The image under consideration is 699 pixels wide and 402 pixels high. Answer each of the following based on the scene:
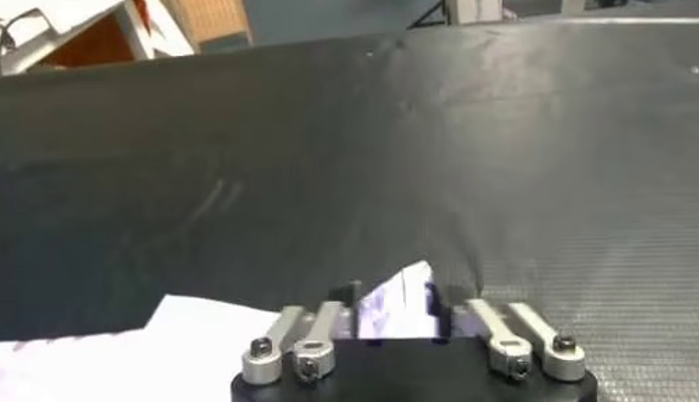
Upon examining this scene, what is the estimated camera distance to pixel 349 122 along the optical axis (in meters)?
0.38

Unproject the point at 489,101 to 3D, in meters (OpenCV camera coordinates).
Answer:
(0.113, -0.081, 0.363)

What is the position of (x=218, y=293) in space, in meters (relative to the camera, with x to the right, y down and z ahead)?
(-0.076, 0.054, 0.273)

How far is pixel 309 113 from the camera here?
403 mm

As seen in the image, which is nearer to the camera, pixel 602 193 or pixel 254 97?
pixel 602 193

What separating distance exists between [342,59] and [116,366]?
0.34m

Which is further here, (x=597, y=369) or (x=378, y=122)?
(x=378, y=122)

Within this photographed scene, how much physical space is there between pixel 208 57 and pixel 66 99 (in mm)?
162

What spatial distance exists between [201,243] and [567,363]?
23.7 cm

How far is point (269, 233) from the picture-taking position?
302 mm

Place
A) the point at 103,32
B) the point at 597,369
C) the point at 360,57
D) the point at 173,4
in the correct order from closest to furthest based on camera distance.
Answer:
1. the point at 597,369
2. the point at 360,57
3. the point at 103,32
4. the point at 173,4

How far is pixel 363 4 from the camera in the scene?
2897 mm

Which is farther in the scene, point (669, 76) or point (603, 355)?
point (669, 76)

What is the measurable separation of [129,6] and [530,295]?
118.0 centimetres

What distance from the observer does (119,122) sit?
0.46m

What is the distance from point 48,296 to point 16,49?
70.9cm

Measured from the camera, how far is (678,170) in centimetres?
26.9

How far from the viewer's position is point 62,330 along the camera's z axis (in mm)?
277

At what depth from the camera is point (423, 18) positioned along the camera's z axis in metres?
2.15

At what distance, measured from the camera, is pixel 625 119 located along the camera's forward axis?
1.031 feet

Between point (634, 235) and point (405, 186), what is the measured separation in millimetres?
139

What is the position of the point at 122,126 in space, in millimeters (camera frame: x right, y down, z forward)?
(-219, -72, 453)

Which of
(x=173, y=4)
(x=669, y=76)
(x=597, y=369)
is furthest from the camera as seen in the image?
(x=173, y=4)
